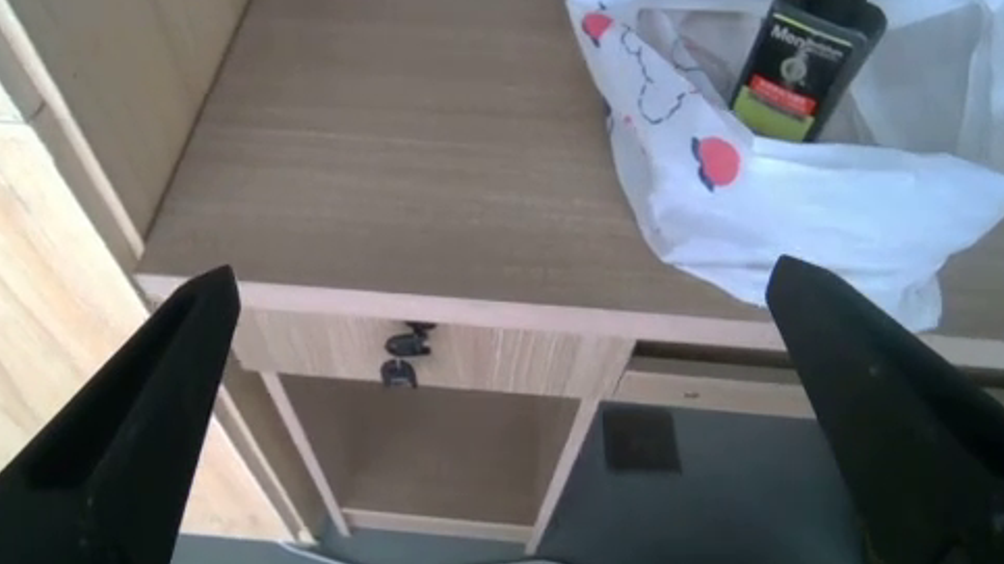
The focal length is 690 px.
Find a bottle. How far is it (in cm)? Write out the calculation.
Pixel: (822, 30)
Edge pixels: (770, 11), (860, 61)
Size in the image = √((860 - 770)² + (61 - 11)²) = 103 px
Real size ≈ 6.0 cm
Depth = focal length × real size / size in the image = 690 × 6.0 / 103 = 40.2 cm
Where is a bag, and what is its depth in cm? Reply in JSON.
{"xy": [738, 194], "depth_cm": 35.5}
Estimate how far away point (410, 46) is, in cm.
53.5
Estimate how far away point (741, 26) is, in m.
0.48
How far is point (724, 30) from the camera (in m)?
0.49
